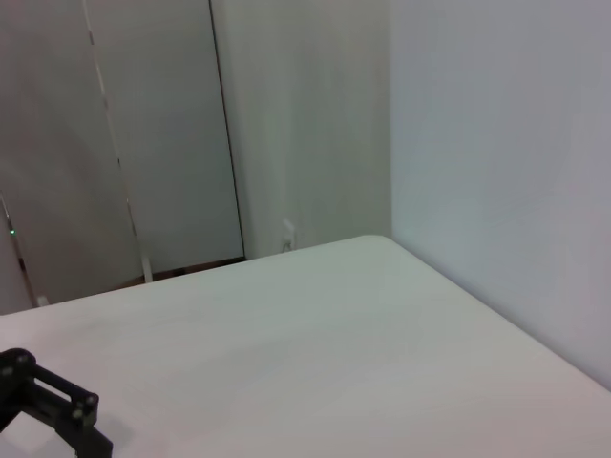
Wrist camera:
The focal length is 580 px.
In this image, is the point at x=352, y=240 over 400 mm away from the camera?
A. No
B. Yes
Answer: B.
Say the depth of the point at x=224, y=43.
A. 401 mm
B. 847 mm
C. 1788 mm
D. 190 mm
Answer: C.
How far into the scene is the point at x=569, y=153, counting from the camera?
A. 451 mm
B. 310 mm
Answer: A.
